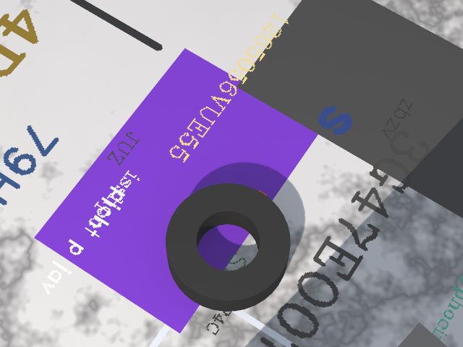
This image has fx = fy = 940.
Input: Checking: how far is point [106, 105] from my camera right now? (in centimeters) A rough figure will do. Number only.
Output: 53
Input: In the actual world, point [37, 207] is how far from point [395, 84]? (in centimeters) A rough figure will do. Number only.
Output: 21
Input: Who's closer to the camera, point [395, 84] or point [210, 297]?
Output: point [210, 297]
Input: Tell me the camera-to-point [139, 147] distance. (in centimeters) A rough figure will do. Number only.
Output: 52
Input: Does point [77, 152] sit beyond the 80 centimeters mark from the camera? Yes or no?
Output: No
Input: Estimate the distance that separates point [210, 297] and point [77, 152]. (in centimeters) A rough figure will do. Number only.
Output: 12
